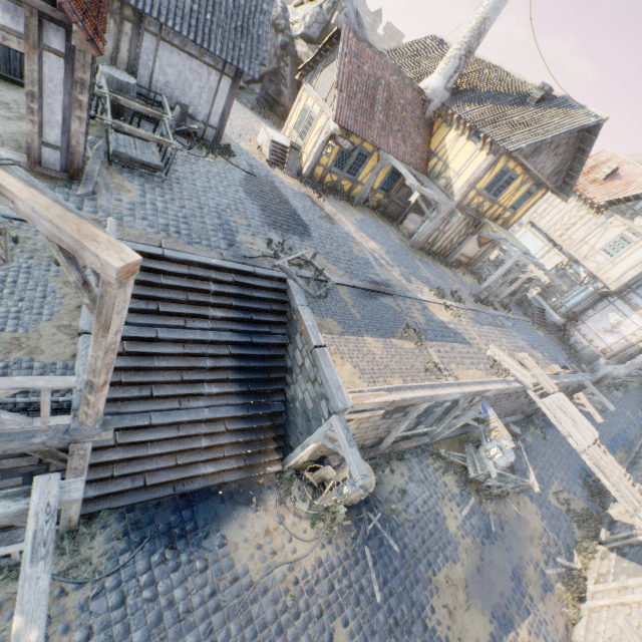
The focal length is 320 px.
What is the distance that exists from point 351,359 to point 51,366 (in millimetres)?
6006

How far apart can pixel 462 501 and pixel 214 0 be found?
18337 millimetres

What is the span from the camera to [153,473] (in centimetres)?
696

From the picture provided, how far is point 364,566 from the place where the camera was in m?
8.34

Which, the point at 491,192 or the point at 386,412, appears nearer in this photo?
the point at 386,412

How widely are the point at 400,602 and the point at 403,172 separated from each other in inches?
615

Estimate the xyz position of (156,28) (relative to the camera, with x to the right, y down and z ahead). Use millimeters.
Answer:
(-4958, -8839, 9703)

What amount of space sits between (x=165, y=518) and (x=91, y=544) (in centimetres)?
128

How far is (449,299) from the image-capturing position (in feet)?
50.1

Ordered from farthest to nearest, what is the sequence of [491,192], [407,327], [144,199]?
[491,192]
[407,327]
[144,199]

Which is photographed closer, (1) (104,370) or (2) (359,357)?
(1) (104,370)

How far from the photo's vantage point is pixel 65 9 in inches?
189

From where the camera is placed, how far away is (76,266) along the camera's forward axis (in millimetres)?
2953

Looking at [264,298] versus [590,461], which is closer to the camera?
[264,298]

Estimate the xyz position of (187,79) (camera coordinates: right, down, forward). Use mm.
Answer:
(-4540, -8179, 10883)

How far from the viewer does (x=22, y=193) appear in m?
2.58

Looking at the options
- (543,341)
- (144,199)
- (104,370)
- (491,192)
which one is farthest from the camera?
(543,341)

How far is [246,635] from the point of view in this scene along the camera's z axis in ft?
20.6

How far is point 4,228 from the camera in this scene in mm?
2891

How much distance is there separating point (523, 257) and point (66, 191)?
18086 millimetres

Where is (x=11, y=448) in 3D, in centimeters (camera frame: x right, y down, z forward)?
(-384, 159, 398)

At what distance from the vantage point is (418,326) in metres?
11.6

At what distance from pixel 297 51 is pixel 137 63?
1254 cm
